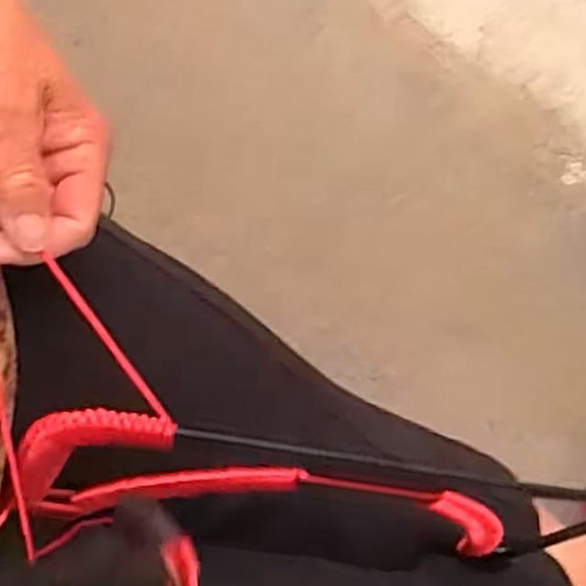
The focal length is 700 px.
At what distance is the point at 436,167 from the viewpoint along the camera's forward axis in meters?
0.872

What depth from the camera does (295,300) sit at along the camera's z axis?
2.767 ft

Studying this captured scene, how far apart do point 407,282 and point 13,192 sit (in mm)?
631

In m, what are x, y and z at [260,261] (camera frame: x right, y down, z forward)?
(-0.040, -0.044, 0.834)

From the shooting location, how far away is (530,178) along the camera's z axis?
35.12 inches

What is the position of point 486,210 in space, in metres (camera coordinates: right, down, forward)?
(0.230, -0.110, 0.874)

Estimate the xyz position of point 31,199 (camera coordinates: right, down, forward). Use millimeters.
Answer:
(-109, -40, 280)

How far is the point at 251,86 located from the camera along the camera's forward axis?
83.1 cm

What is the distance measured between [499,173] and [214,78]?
1.220 feet

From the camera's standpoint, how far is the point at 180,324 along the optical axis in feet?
1.324

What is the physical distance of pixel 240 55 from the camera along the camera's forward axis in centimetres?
83.5

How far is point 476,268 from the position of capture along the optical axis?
86.7cm

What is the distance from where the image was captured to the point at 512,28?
3.014 ft

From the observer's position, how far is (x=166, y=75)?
80.7 centimetres
